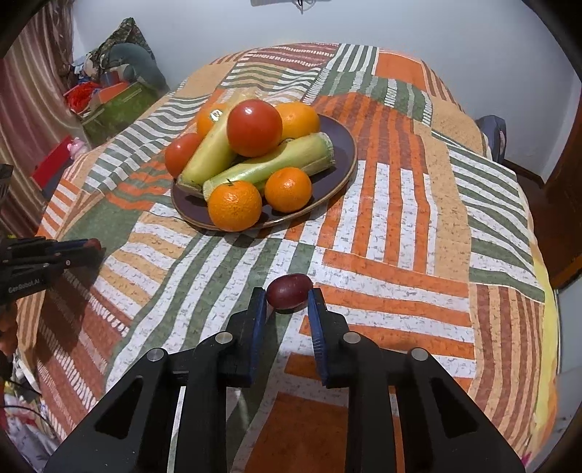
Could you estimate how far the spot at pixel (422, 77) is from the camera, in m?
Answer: 0.335 metres or so.
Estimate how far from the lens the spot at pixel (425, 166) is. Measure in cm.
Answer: About 19.2 centimetres from the camera.
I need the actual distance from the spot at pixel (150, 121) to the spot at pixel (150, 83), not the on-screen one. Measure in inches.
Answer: Approximately 49.9 inches.
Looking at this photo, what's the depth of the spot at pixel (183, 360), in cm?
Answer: Its depth is about 6.9 centimetres.
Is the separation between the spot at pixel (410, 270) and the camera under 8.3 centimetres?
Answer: No
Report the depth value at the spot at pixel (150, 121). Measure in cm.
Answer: The depth is 33.8 centimetres.
